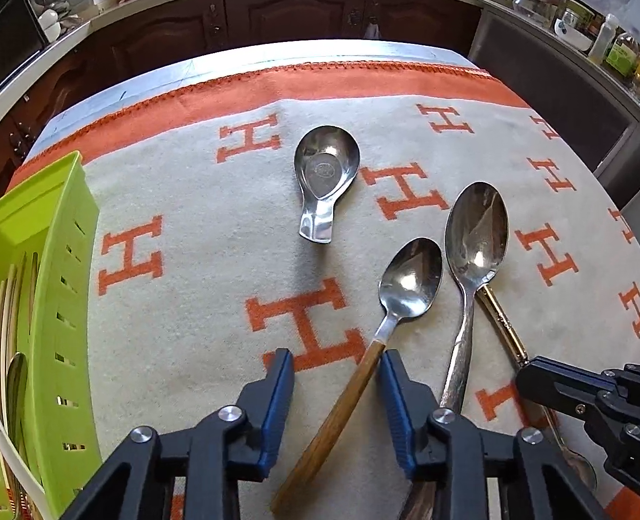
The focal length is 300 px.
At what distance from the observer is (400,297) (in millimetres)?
140

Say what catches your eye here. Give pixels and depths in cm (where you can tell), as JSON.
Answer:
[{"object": "green slotted tray", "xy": [49, 294]}, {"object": "wooden-handled spoon", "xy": [334, 421], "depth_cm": 11.2}, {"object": "large steel spoon", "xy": [473, 265], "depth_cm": 14.4}]

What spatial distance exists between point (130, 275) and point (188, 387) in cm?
7.4

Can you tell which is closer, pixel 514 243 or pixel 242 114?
pixel 514 243

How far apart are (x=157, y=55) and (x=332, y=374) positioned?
858 millimetres

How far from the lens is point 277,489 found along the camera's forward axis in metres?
0.10

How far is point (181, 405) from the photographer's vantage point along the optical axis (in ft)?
0.37

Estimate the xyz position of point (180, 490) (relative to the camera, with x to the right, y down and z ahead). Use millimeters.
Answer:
(-63, 99, 92)

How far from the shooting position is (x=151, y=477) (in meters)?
0.05

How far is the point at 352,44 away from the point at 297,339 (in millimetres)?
410

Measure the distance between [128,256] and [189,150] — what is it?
95 mm

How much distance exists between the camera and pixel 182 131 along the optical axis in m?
0.21

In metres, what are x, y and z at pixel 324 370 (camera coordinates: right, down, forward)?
(0.002, 0.048, 0.126)

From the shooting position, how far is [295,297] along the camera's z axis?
0.14 meters

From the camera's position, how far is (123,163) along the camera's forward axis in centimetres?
19.6

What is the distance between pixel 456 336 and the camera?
134mm

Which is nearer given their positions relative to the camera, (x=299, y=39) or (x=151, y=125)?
(x=151, y=125)

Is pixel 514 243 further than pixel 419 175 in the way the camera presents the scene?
No
